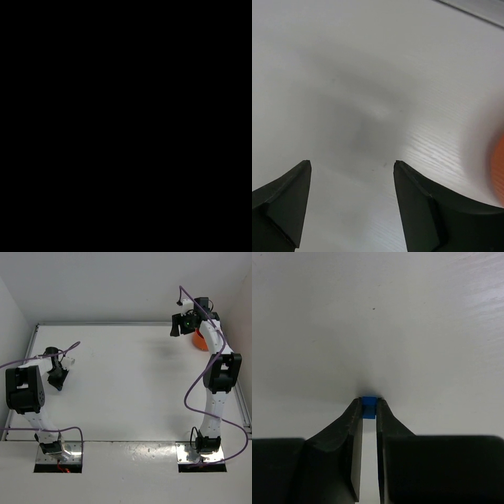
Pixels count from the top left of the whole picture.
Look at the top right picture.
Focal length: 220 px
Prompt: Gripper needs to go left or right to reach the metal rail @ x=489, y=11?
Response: Hmm, right.

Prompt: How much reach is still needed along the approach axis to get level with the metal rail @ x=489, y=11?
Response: That'd be 204 millimetres.

